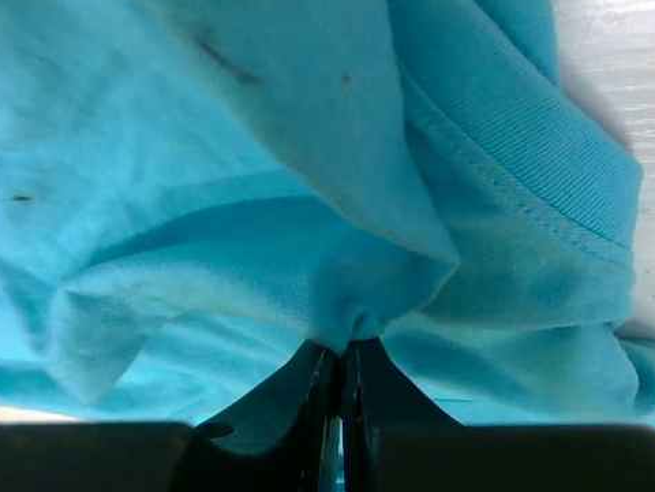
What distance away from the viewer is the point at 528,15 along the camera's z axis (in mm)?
86

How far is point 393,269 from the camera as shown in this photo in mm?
124

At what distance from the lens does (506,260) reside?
115 mm

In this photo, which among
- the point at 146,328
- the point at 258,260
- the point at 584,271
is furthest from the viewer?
the point at 146,328

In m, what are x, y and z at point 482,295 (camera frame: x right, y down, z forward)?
(0.037, 0.012, 0.125)

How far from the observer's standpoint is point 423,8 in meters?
0.086

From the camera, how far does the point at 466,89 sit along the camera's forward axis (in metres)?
0.093

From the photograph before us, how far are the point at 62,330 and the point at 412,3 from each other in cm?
12.9

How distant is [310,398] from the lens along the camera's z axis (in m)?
0.088

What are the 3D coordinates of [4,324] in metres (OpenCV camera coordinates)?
(-0.128, 0.031, 0.221)

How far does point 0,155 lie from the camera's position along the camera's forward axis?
0.129 meters

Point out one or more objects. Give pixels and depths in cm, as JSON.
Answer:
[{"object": "collar", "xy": [527, 183], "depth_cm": 9.9}, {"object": "turquoise cloth", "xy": [356, 313], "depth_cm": 12.5}]

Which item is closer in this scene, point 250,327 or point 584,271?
point 584,271

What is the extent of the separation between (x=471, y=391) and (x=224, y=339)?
84 millimetres

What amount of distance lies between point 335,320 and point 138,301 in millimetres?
62

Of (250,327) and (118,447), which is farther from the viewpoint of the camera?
(250,327)

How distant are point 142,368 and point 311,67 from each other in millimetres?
169

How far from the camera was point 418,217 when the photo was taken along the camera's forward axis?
0.107 m
